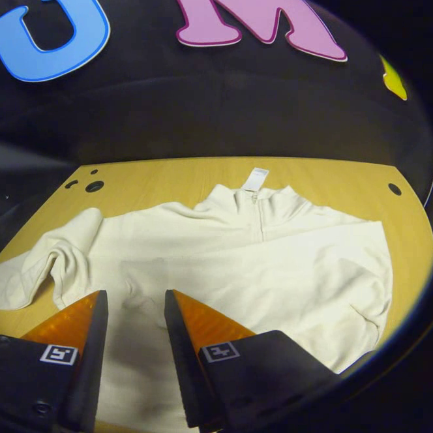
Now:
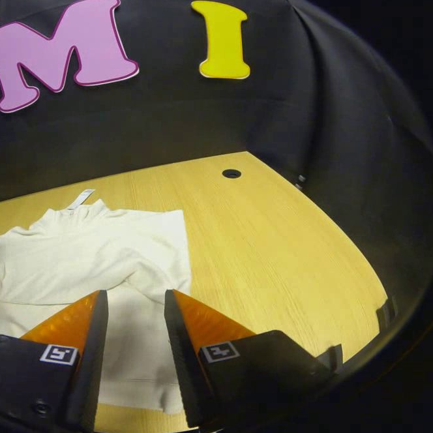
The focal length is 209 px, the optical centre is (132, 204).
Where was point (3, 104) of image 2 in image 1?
[185, 35]
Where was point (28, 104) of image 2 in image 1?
[224, 43]
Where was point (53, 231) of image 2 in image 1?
[238, 220]
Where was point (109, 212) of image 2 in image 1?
[315, 207]
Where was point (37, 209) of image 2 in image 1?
[189, 182]
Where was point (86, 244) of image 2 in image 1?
[295, 248]
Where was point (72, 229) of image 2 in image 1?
[268, 221]
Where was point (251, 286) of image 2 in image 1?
out of view
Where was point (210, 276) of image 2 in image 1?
out of view
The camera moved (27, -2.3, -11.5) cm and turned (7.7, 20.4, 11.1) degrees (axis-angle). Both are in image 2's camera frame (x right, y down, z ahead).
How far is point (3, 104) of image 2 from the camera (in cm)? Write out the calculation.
Same point in image 1: (185, 35)
Lens distortion: too large to triangulate
Depth ≈ 41.1 cm
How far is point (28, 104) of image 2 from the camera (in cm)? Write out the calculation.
Same point in image 1: (224, 43)
Lens distortion: too large to triangulate
Depth ≈ 43.2 cm
